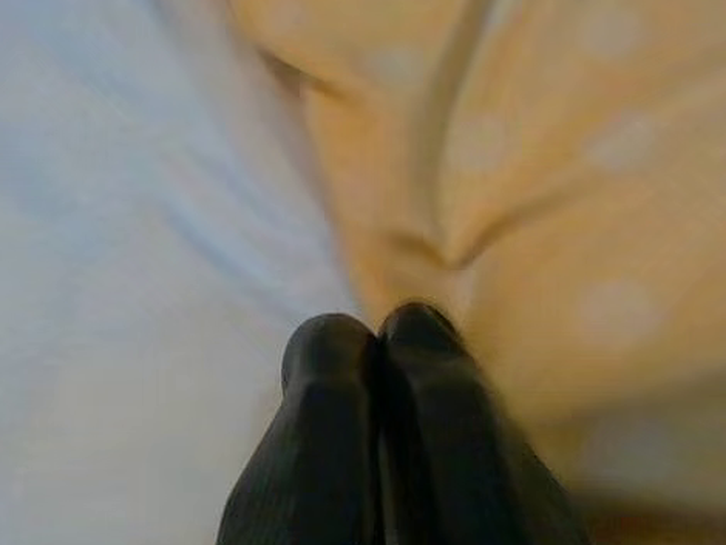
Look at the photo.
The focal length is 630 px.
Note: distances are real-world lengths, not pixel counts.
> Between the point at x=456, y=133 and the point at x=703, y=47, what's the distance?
~1.5 in
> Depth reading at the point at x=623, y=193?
~3.6 in
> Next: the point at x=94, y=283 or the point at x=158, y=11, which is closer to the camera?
the point at x=94, y=283
